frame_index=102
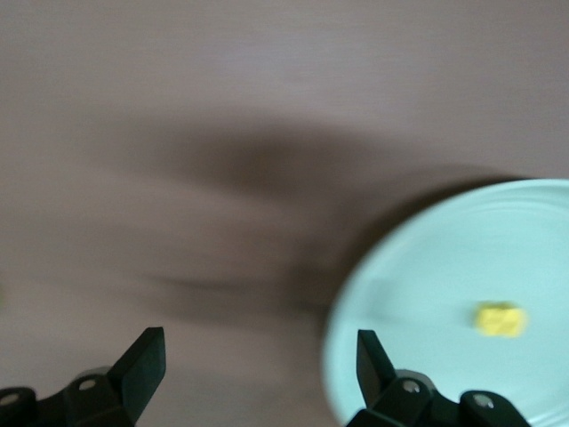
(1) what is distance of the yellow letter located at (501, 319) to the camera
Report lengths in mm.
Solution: Maybe 198 mm.
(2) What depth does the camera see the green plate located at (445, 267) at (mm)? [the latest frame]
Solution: That's 194 mm.
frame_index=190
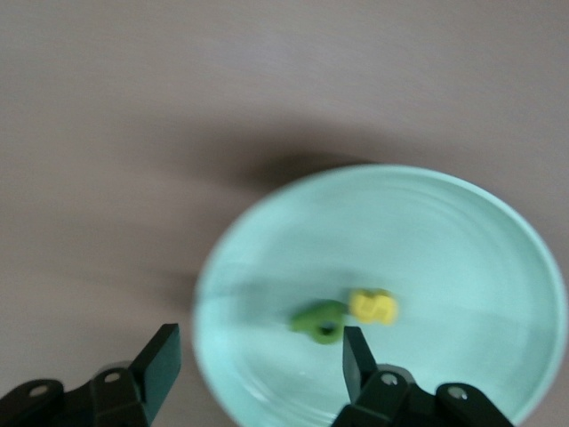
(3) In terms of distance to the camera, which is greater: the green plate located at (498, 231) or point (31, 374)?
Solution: Probably point (31, 374).
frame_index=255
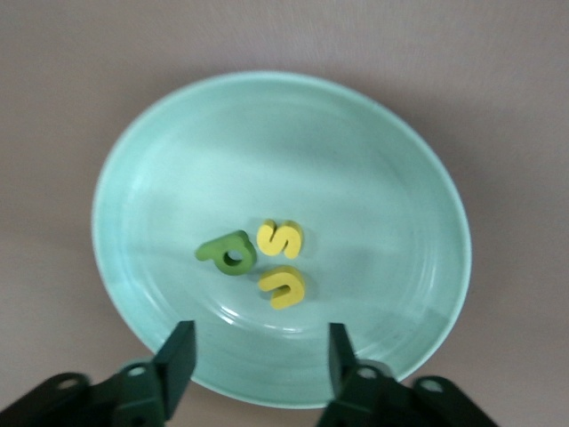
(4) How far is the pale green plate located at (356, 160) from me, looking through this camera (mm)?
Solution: It's 172 mm away.
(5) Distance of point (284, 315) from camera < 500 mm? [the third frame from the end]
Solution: Yes.
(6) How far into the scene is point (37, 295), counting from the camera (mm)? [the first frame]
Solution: Close to 213 mm.
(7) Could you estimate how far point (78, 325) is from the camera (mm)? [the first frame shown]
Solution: Roughly 219 mm.
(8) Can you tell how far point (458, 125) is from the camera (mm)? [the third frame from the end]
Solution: Roughly 177 mm.
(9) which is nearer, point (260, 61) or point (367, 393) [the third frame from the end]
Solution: Point (367, 393) is closer.
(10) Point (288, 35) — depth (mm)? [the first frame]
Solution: Roughly 167 mm.
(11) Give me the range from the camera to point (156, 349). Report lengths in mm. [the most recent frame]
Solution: I'd estimate 216 mm.
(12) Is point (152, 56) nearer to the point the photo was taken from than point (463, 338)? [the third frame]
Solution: Yes.
